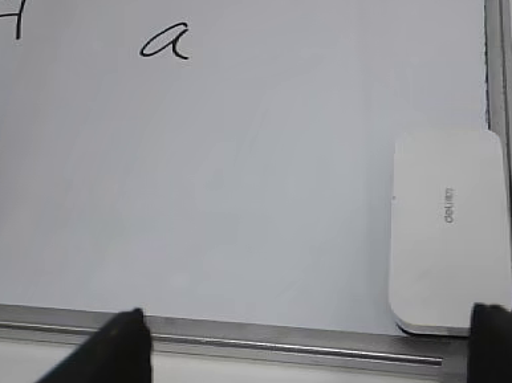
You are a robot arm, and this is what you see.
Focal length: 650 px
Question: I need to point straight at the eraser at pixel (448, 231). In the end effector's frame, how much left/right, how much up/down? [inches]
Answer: 3.2 to the right; 3.1 down

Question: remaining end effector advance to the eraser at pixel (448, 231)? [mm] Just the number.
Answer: 211

